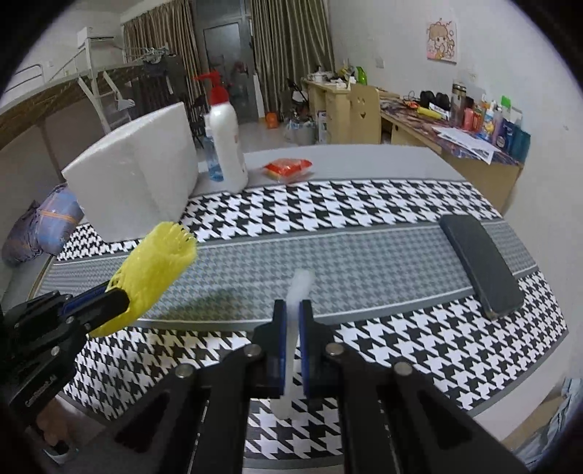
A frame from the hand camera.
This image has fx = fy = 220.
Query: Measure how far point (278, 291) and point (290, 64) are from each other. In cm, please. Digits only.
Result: 372.1
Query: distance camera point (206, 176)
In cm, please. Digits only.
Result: 40.9
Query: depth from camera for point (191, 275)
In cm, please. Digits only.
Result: 23.8
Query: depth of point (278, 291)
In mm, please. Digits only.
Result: 217
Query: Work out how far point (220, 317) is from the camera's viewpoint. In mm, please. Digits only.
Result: 200
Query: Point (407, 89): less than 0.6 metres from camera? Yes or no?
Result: no
